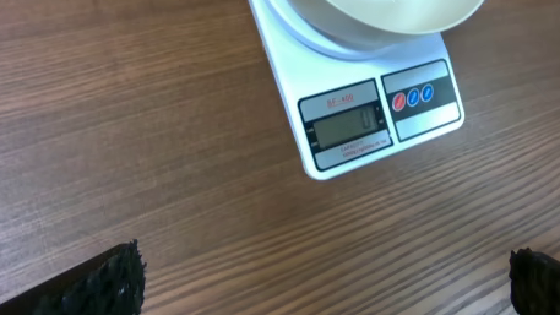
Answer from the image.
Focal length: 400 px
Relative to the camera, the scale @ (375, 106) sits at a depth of three hundred twelve millimetres.
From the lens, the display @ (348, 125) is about three hundred two millimetres away.
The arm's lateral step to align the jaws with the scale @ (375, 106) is thirty-one millimetres to the right.
